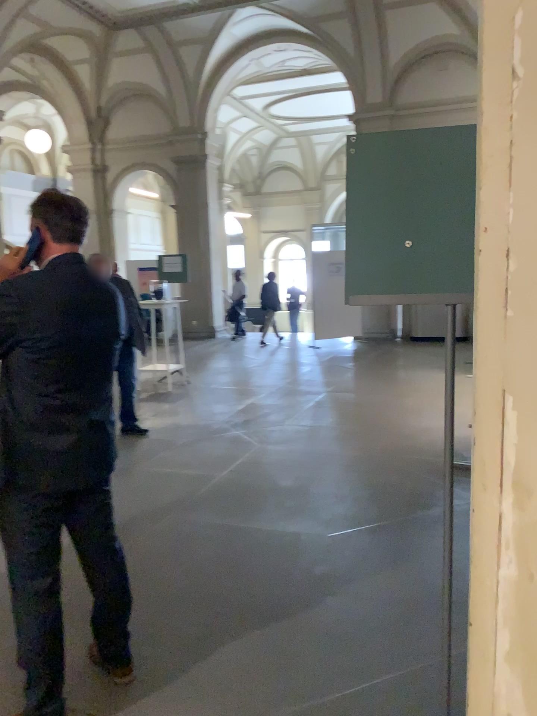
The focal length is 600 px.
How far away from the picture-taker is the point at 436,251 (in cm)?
138

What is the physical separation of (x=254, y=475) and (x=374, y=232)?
3271 mm

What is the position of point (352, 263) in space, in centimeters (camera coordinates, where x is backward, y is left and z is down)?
(-141, -20, -22)

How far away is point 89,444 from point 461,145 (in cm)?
142

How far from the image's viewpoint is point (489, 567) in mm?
707

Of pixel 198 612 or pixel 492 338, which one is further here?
pixel 198 612

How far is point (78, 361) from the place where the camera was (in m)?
1.88

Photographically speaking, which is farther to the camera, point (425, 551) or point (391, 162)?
point (425, 551)

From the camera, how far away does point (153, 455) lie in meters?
4.91

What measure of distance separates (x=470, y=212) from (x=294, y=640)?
188 cm

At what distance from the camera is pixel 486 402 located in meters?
0.68

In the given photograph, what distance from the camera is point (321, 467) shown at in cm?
457

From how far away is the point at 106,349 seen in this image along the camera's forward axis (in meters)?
1.94

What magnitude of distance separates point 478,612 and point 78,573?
2671 millimetres

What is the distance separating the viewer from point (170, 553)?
10.5 ft

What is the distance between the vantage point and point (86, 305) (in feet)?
6.20

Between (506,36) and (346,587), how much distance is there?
2639mm

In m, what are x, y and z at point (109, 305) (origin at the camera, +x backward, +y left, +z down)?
(-1.94, 0.52, -0.17)

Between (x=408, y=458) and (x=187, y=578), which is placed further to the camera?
(x=408, y=458)

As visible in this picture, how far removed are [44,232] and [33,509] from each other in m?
0.88

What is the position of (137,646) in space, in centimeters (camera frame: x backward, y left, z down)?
(-243, 54, 118)

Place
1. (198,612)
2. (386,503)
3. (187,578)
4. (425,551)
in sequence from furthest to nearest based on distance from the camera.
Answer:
1. (386,503)
2. (425,551)
3. (187,578)
4. (198,612)

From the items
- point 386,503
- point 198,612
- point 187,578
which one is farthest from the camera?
point 386,503
